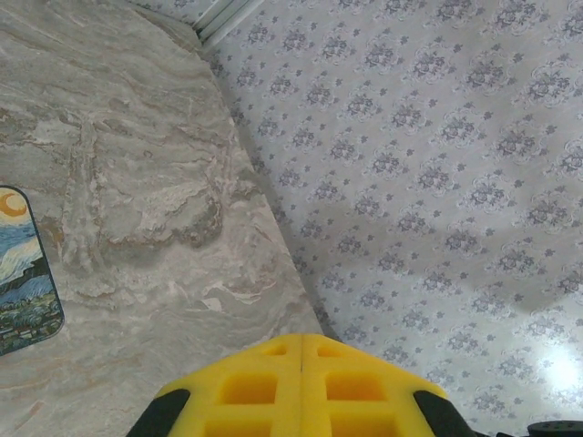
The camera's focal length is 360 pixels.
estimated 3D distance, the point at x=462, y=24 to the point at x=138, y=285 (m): 0.60
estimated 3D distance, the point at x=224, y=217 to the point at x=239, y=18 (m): 0.44
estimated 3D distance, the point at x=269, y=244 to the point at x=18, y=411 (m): 0.42
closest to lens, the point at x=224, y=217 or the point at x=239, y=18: point at x=224, y=217
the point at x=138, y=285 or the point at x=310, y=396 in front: point at x=310, y=396
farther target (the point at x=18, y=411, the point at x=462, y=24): point at x=462, y=24
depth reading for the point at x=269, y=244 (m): 0.66
